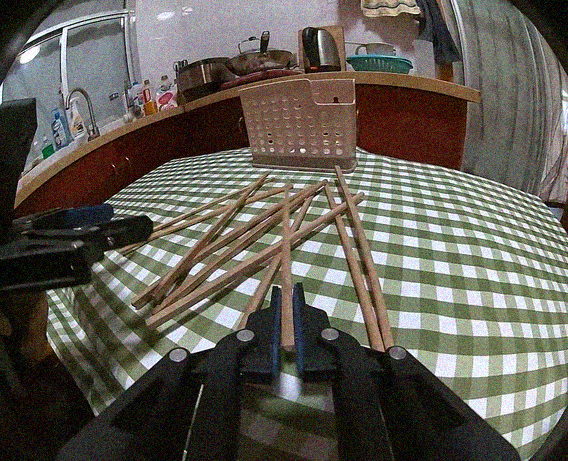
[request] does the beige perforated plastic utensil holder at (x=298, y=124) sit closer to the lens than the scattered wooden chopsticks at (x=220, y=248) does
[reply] no
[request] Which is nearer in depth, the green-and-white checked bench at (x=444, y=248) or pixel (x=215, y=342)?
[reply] pixel (x=215, y=342)
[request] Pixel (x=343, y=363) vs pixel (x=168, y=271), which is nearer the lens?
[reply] pixel (x=343, y=363)
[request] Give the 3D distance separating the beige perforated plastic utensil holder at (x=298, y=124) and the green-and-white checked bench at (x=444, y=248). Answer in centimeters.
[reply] 25.4
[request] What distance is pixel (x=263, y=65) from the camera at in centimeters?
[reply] 73.0
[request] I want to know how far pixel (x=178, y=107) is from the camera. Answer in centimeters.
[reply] 76.7
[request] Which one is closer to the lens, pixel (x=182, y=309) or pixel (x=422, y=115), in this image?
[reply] pixel (x=182, y=309)
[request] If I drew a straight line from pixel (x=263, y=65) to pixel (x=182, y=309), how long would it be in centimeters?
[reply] 100.8
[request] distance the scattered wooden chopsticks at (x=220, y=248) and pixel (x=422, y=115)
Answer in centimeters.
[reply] 62.6
